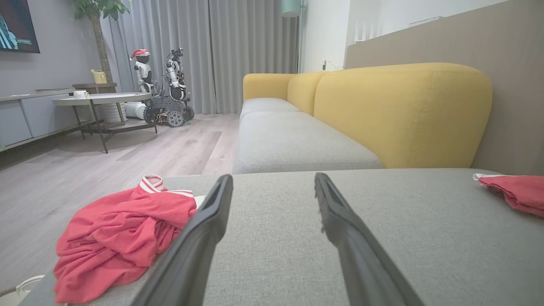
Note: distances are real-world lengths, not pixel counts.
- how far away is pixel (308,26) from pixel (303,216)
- 3.23 meters
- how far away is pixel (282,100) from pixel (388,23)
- 1.27 meters
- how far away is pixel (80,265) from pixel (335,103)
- 1.32 meters
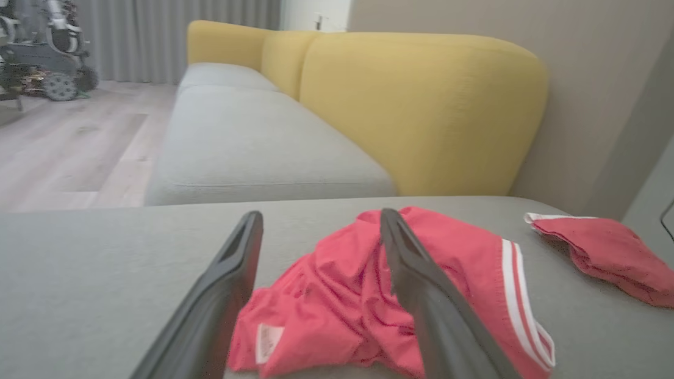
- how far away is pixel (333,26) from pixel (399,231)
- 2.14 meters
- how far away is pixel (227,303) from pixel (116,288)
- 0.26 meters
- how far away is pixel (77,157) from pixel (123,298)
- 1.47 meters
